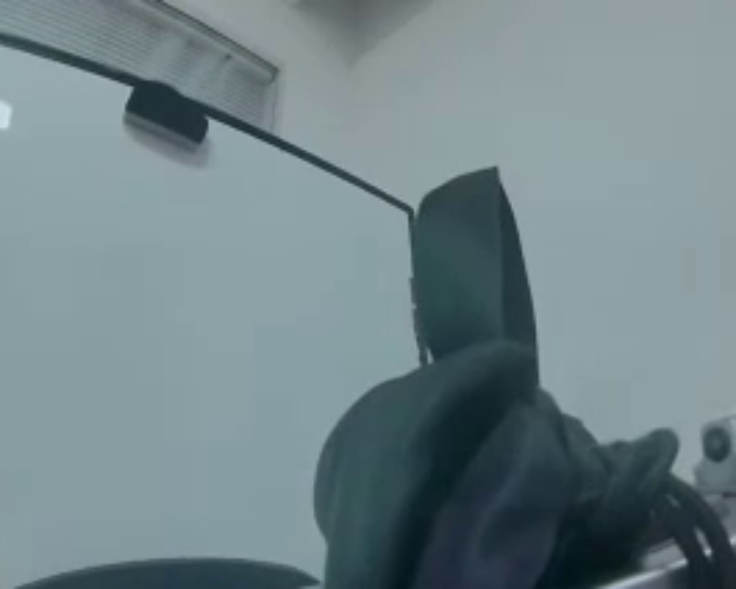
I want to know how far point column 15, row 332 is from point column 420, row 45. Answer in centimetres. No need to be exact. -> 139 cm.
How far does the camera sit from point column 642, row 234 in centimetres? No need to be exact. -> 75 cm.
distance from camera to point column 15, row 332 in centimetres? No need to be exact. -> 37 cm.
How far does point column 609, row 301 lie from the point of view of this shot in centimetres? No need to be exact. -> 76 cm.
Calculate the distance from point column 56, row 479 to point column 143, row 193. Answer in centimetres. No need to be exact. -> 35 cm.
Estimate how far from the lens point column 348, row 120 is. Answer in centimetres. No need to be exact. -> 144 cm.
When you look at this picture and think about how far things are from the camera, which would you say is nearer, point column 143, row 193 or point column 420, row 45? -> Point column 143, row 193.
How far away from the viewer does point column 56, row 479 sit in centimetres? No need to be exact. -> 34 cm.
